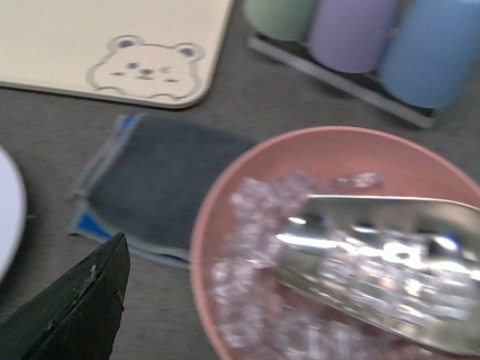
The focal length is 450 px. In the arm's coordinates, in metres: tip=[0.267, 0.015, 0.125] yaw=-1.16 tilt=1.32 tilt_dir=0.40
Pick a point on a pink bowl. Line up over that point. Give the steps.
Pink bowl: at (226, 173)
Spot straight below the gripper: below the picture
Offset right in the picture ≈ -0.022 m
Offset up in the picture ≈ 0.134 m
Picture right, in the arm's axes = (cos(yaw), sin(yaw)) = (cos(-1.16), sin(-1.16)) = (0.399, -0.917)
Picture up, in the arm's axes = (-sin(yaw), cos(yaw)) = (0.917, 0.399)
Move = offset right × picture right + offset up × picture up = -0.022 × (0.399, -0.917) + 0.134 × (0.917, 0.399) = (0.114, 0.074) m
Target = tip + move = (0.267, 0.015) + (0.114, 0.074) = (0.381, 0.089) m
Length of the move = √(0.114² + 0.074²) = 0.136 m
Lined up to begin with (within 0.02 m)? 0.136 ≥ 0.02, so no
